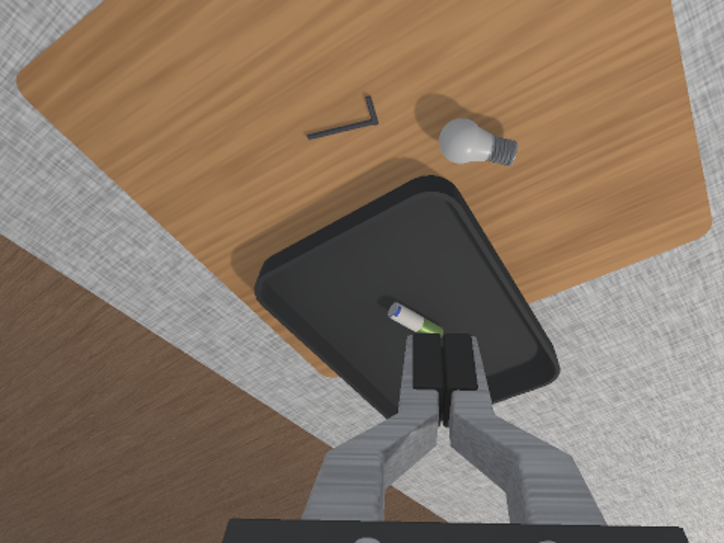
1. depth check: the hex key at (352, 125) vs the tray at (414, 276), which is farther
The tray
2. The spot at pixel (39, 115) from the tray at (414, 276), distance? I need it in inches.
Around 10.7 inches
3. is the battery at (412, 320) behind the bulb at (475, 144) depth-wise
Yep
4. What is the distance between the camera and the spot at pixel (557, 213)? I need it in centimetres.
Around 33.7 centimetres
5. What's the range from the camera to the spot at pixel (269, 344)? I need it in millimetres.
Around 449 millimetres
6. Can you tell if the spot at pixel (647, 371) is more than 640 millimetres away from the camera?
Nope
